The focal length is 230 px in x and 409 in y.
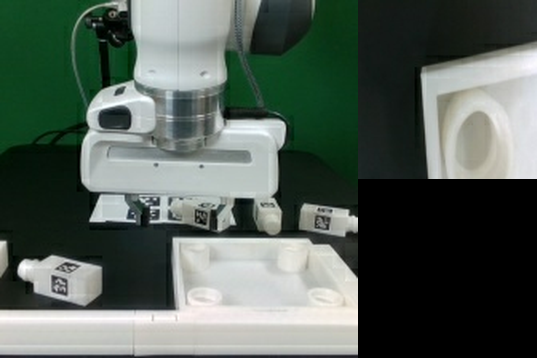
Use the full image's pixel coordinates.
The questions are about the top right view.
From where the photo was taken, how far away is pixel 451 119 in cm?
11.2

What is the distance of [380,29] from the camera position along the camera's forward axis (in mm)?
132

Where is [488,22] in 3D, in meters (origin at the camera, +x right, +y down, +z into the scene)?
(0.023, -0.022, 0.136)

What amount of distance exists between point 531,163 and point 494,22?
5.3 centimetres

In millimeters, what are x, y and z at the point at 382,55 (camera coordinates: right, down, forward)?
(-38, -11, 133)

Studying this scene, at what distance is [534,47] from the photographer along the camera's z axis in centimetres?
13.9

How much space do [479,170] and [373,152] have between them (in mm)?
63

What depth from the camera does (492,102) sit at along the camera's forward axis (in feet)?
0.362

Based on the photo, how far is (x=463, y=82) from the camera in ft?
0.342

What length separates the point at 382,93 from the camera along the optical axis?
13.4 centimetres

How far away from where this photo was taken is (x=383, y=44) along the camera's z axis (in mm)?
132

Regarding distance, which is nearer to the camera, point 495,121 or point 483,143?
point 495,121

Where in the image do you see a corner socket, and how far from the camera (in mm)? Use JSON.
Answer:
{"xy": [482, 157], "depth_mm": 139}

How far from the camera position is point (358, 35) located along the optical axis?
5.15 inches

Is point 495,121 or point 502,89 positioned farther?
point 502,89

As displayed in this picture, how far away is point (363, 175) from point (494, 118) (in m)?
0.080

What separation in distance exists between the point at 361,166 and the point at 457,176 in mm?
60
